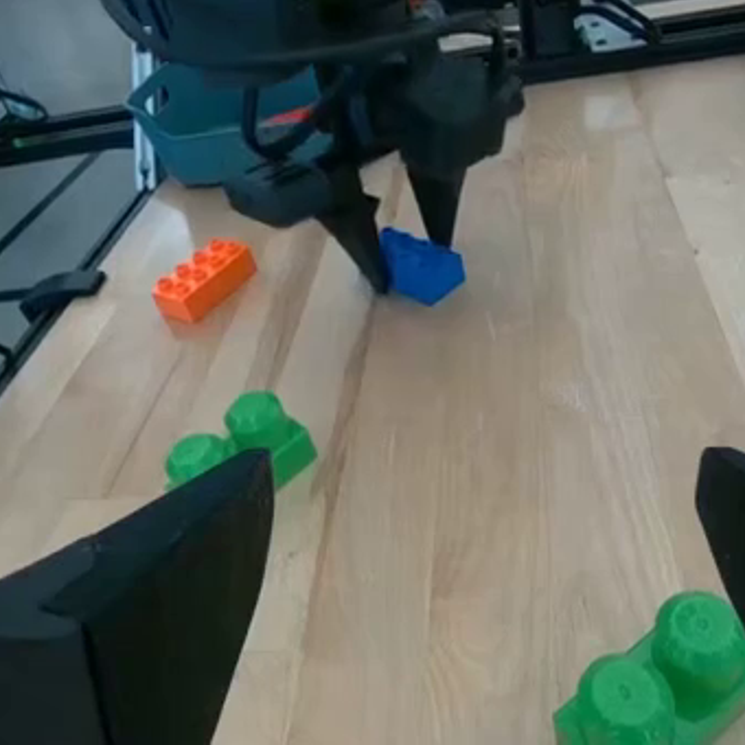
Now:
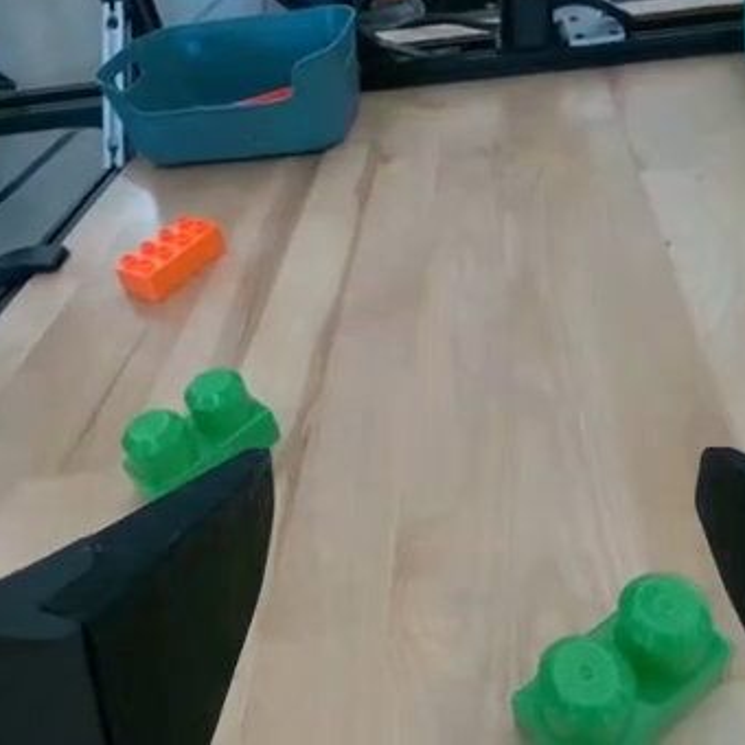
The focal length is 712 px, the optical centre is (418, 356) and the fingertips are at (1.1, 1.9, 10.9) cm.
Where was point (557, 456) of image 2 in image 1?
[590, 473]
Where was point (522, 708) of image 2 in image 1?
[563, 726]
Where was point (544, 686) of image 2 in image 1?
[584, 705]
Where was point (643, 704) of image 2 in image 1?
[682, 722]
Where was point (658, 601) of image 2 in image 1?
[694, 621]
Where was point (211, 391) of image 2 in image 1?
[249, 413]
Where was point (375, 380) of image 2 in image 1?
[408, 398]
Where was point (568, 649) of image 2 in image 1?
[607, 669]
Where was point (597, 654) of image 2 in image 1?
[635, 673]
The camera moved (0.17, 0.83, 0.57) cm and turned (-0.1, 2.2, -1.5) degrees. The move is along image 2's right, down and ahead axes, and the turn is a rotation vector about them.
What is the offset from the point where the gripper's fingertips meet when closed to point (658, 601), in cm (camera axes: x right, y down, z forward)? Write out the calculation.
In image 1: (694, 621)
Lens distortion: small
With the camera's turn undone = (694, 621) rotated by (0.1, -2.2, 1.5) degrees = (656, 623)
Parallax in y = 623 − 601 = 22 px
Pixels from centre = 623 − 356 = 267 px
Depth = (focal length × move down − pixels from centre × move ahead) ÷ parallax = (712 × 0.83 − 267 × 0.57) ÷ 22 = (590.96 − 152.19) ÷ 22 = 438.77 ÷ 22 = 19.9 cm
Right of the camera = (x − centre x) × depth ÷ focal length = (658 − 418) × 19.9 ÷ 712 = 6.7 cm
Down from the camera = (y − centre y) × depth ÷ focal length = (601 − 356) × 19.9 ÷ 712 = 6.8 cm
Offset = (right, down, depth) − fingertips = (6.7, 6.8, 19.9) − (1.1, 1.9, 10.9) = (5.6, 4.9, 9.0) cm
Would closing now pinch that exact spot? no
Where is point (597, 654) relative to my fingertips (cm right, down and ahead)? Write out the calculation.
In image 1: (635, 673)
Lens distortion: small, but the parallax is too slight for a reliable depth
Depth by eye ≈ 19.3 cm
Right of the camera = (x − centre x) × depth ÷ focal length = (597 − 418) × 19.3 ÷ 712 = 4.9 cm
Down from the camera = (y − centre y) × depth ÷ focal length = (654 − 356) × 19.3 ÷ 712 = 8.1 cm
Offset = (right, down, depth) − fingertips = (4.9, 8.1, 19.3) − (1.1, 1.9, 10.9) = (3.8, 6.2, 8.4) cm
Would closing now pinch that exact spot? no
